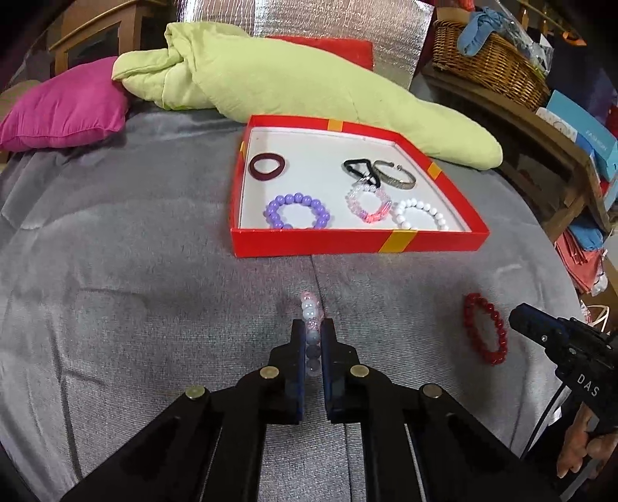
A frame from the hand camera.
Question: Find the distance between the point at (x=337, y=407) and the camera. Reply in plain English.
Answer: From the viewpoint of this photo, the point at (x=337, y=407) is 6.8 centimetres away.

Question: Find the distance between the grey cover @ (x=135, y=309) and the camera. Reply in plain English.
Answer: From the viewpoint of this photo, the grey cover @ (x=135, y=309) is 13.4 centimetres away.

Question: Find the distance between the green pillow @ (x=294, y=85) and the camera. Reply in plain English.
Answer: From the viewpoint of this photo, the green pillow @ (x=294, y=85) is 29.7 centimetres away.

